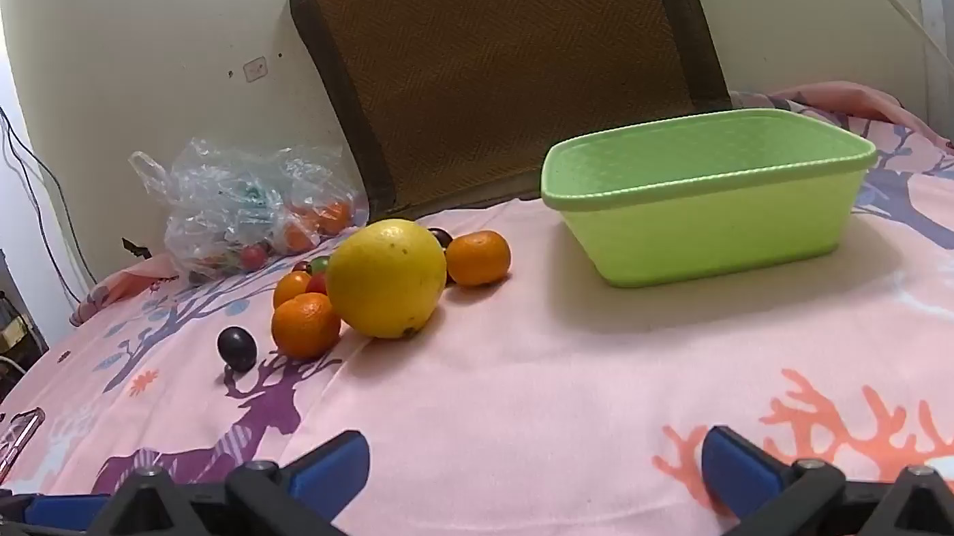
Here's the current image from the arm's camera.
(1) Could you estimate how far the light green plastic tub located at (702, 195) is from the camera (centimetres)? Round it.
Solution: ~21 centimetres
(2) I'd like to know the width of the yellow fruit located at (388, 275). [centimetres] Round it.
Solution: ~6 centimetres
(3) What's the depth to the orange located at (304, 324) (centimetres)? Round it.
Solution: ~26 centimetres
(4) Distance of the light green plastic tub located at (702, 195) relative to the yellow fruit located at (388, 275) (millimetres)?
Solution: ~151 millimetres
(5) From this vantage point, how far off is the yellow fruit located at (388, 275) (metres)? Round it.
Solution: ~0.24 metres
